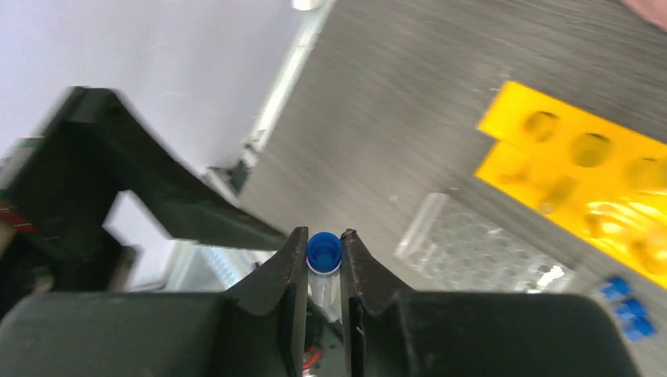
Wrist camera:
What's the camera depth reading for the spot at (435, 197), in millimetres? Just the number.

362

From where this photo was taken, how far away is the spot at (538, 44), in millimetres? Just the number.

309

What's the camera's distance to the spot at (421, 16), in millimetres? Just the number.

375

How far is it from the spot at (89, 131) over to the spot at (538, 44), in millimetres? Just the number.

347

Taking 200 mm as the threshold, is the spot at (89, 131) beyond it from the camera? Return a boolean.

False

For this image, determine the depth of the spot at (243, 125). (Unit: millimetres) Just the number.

586

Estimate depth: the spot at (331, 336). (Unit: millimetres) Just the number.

407

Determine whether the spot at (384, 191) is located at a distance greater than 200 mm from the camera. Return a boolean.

True

